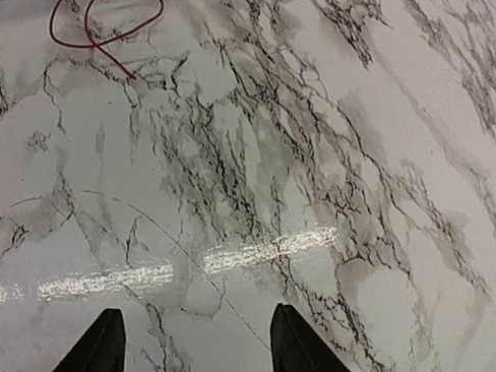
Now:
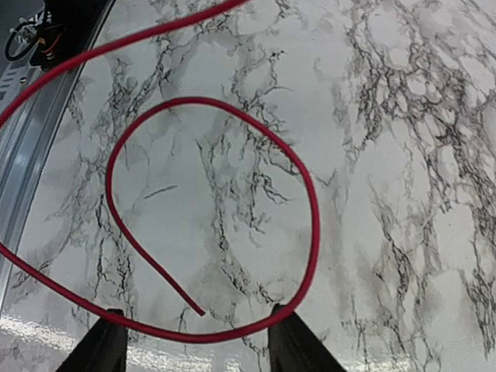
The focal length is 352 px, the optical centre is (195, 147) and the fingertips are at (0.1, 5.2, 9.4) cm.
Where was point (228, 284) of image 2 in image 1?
[84, 35]
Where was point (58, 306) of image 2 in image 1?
out of view
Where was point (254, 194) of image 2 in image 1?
out of view
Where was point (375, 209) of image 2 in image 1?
out of view
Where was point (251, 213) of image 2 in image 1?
out of view
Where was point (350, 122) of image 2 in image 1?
out of view
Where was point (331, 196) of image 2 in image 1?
out of view
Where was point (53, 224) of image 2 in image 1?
out of view
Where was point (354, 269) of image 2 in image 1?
[202, 3]
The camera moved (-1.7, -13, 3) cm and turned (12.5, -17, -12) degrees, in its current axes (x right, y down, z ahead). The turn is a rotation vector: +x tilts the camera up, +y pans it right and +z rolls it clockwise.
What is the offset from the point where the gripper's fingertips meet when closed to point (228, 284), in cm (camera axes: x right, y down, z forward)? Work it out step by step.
Same point in image 1: (84, 35)
Lens distortion: too large to triangulate
Depth by eye ≈ 23.3 cm
Right of the camera ≈ 2.3 cm
Down from the camera ≈ 9.6 cm
From the fingertips = (right, down, depth) − fingertips = (2.3, 9.6, 23.3) − (0.1, 5.2, 9.4) = (2.2, 4.4, 13.9) cm
Would closing now pinch that exact spot? no
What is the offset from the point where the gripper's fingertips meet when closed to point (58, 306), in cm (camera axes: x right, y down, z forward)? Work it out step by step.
Same point in image 1: out of view, so can't triangulate
Depth by eye ≈ 23.9 cm
Right of the camera ≈ -10.6 cm
Down from the camera ≈ 12.3 cm
From the fingertips = (right, down, depth) − fingertips = (-10.6, 12.3, 23.9) − (0.1, 5.2, 9.4) = (-10.7, 7.1, 14.5) cm
Would closing now pinch that exact spot? no
